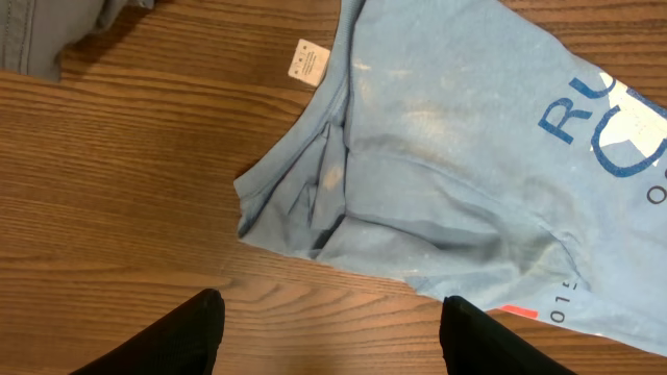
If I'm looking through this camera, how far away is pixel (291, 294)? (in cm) That's 29.6 cm.
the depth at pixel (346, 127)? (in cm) That's 25.3 cm.
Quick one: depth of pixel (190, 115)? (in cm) 25.0 cm or so.
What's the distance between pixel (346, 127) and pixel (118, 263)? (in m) They're about 0.224 m apart.
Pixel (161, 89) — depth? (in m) About 0.244 m from the camera.
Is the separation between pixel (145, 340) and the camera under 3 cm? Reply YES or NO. NO
